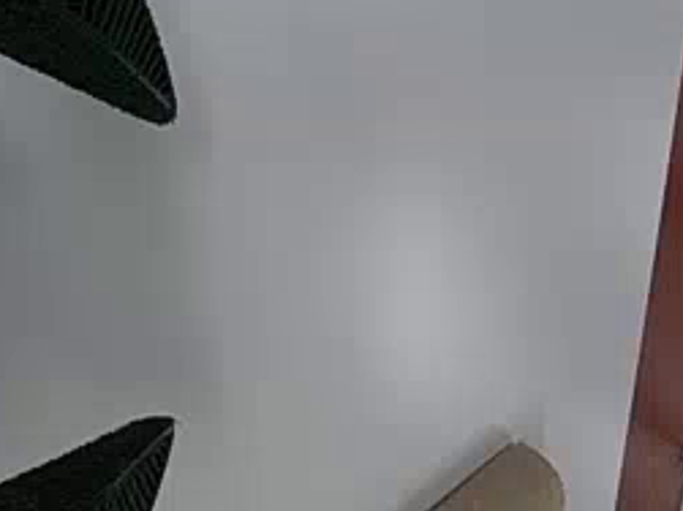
Query: Guess how far the surface at (x=12, y=112) is from the lens. Measure in millimetres. Return JSON.
Result: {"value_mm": 204}
Query: What's the camera's distance to the surface at (x=229, y=213) in millimetres? Return JSON.
Result: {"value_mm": 255}
Query: The surface at (x=9, y=159) closer than 100 millimetres to the lens? Return JSON.
Result: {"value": false}
Query: Can you tell how much farther the camera is from the surface at (x=665, y=120) than from the surface at (x=72, y=373) in millimetres? Return JSON.
Result: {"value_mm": 177}
Query: If you measured straight from the surface at (x=665, y=120) to the surface at (x=61, y=343) with a ruler, what would you get in millimetres? Return JSON.
Result: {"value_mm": 415}
Query: For this image, determine the depth of the surface at (x=61, y=343). Measure in millimetres. Return JSON.
Result: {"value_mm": 235}
